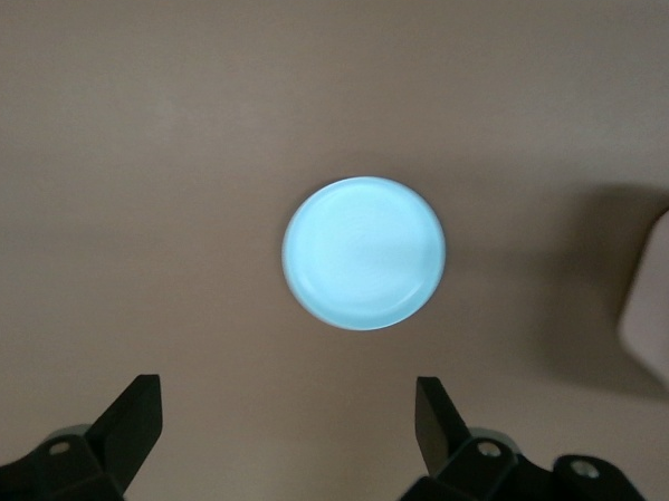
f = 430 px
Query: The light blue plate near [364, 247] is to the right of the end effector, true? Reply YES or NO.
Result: YES.
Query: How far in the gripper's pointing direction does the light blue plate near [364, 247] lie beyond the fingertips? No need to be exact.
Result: ~36 cm.
